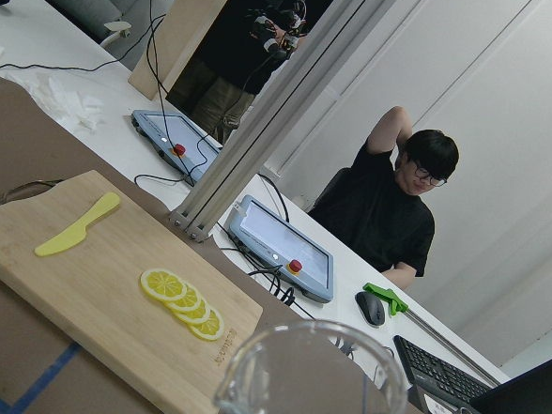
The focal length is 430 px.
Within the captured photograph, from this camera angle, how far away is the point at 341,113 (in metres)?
2.481

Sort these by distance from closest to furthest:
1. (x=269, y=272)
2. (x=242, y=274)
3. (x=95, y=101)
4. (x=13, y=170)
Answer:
(x=13, y=170), (x=242, y=274), (x=269, y=272), (x=95, y=101)

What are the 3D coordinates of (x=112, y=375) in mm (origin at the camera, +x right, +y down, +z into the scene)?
(-165, 169, 436)

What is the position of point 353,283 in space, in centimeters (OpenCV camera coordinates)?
(22.0, 21.9, 123.8)

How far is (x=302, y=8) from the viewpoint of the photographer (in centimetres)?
119.3

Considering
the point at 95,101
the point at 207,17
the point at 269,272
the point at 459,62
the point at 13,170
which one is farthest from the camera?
the point at 459,62

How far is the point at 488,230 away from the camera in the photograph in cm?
255.9

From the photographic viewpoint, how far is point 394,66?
92.18 inches

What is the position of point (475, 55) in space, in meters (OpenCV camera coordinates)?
(1.035, -0.785, 2.254)

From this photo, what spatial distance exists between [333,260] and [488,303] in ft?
5.089

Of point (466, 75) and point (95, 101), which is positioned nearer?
point (95, 101)

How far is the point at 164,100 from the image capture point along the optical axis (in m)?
1.354

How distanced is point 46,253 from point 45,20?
1056mm

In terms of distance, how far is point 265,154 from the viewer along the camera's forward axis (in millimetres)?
628

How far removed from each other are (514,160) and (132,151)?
2169mm

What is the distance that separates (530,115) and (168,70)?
1.972 m

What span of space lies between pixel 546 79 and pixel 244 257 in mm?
2090

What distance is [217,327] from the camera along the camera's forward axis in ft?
1.815

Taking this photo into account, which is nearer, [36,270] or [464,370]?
[36,270]

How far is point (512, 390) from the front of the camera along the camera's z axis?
780mm

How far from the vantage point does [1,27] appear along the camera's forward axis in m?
1.038

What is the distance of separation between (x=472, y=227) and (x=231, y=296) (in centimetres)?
229.7

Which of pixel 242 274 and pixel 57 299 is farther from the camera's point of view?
pixel 242 274
